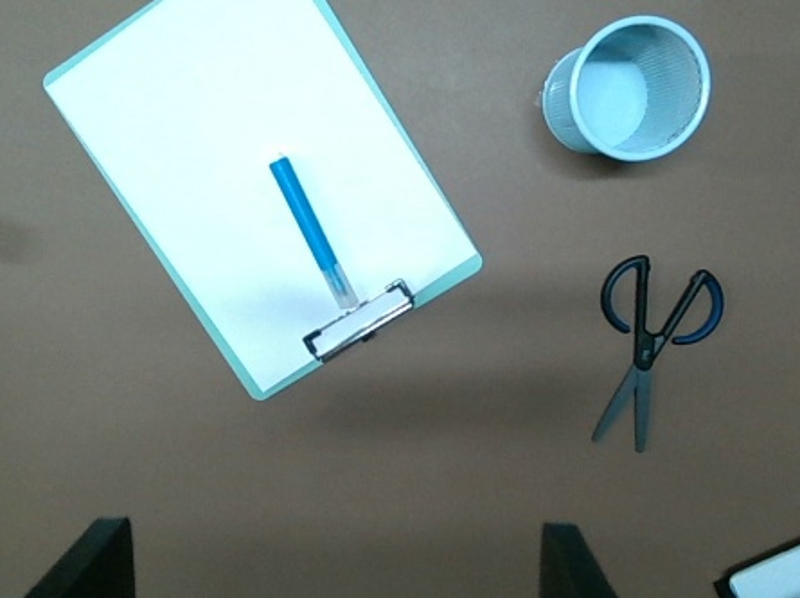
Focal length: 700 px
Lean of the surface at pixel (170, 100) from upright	90 degrees
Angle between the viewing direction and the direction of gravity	10 degrees
